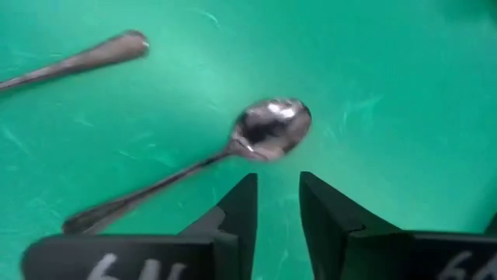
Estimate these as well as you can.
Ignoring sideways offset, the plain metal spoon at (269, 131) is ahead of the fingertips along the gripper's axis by 6.8 cm.
